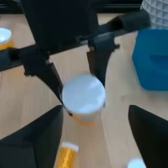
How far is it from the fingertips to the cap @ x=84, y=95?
About 5.0 cm.
